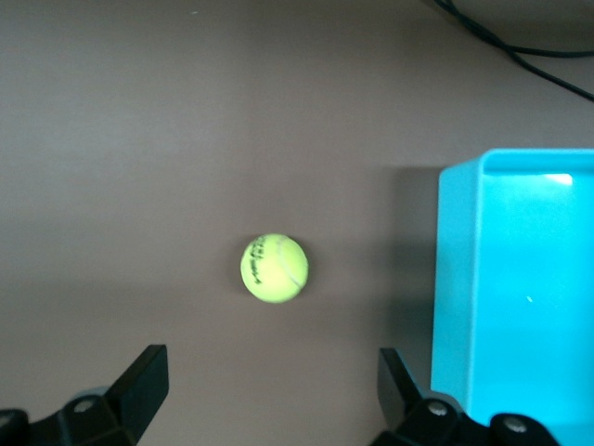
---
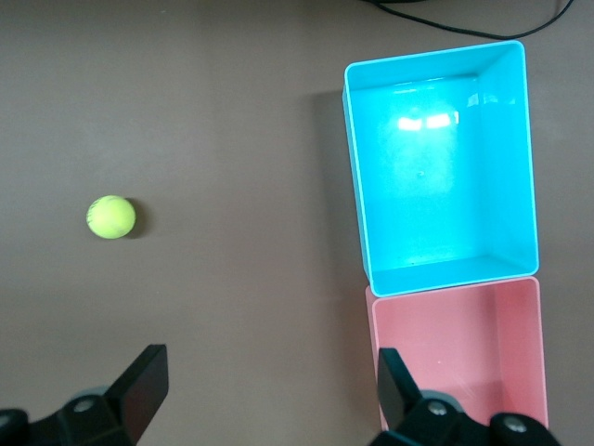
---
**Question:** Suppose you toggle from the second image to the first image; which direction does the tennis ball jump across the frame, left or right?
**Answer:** Right

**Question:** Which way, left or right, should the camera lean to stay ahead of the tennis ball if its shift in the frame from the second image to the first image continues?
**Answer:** Right

